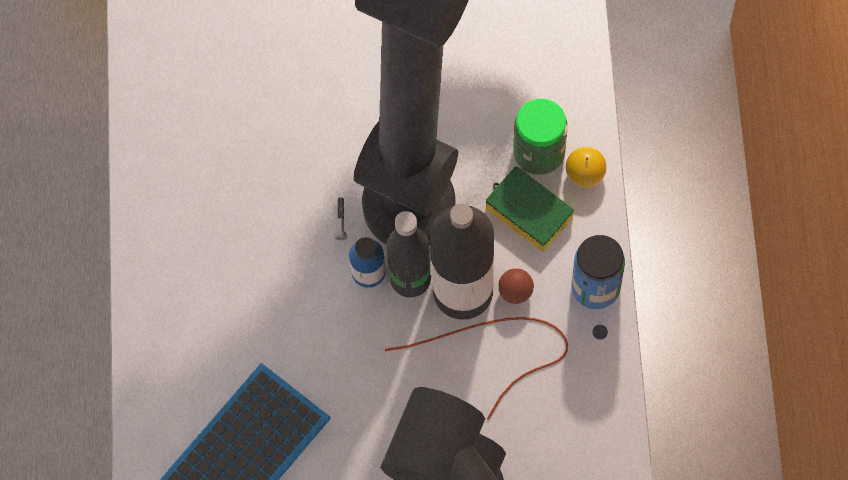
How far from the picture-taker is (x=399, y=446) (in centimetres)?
297.9

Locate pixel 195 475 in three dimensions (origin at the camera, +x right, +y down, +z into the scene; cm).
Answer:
(-32.3, 33.3, 323.4)

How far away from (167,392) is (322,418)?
23.0 cm

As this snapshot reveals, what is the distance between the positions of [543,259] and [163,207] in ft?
1.87

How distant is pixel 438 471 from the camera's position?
2962 millimetres

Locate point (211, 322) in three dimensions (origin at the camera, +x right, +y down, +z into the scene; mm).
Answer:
(-310, 120, 3332)

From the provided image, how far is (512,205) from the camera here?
3.35m

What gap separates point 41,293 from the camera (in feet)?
14.06

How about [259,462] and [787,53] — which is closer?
[259,462]

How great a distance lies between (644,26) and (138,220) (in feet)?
4.65

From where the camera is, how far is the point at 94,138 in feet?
14.42

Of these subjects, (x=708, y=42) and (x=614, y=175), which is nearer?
(x=614, y=175)

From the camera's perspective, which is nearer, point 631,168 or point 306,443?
point 306,443

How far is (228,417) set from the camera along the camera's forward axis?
10.704 feet

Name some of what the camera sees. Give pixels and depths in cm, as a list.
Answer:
- jar (598, 272): 320.7 cm

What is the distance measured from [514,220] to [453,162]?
0.16m

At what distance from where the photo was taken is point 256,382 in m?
3.28

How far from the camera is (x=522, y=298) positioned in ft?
10.81
